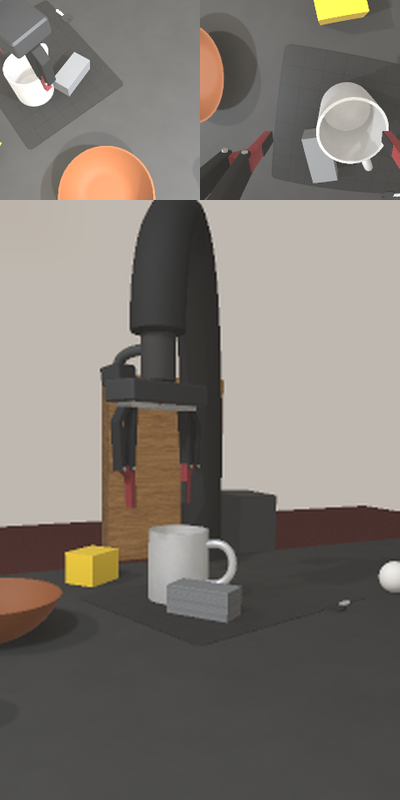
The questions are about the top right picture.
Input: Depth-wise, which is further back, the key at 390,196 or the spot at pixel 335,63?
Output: The key at 390,196 is the farther one.
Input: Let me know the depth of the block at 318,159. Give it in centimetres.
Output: Depth: 25.6 cm.
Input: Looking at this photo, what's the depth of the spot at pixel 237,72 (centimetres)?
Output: Looks like 27.9 cm.
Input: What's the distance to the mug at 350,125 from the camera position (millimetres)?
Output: Close to 267 mm.
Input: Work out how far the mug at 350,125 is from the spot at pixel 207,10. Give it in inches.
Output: Somewhere around 11.3 in.
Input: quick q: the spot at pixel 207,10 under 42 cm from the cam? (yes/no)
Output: yes
